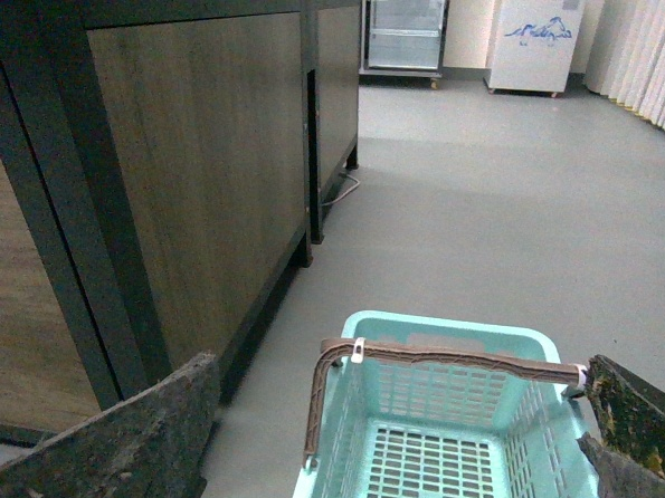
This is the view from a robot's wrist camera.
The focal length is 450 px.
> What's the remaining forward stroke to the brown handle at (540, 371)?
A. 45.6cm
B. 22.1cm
B. 22.1cm
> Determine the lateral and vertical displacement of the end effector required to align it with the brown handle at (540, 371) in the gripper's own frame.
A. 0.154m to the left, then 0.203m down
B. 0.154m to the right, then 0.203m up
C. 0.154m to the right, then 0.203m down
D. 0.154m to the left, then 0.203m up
C. 0.154m to the right, then 0.203m down
